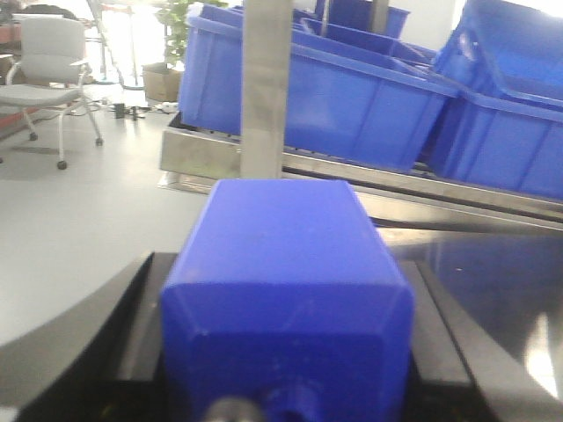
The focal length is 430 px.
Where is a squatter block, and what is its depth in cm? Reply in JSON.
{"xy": [281, 265], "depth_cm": 8.0}
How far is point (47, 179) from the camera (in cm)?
241.7
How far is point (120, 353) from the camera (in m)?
0.081
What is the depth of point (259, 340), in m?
0.072
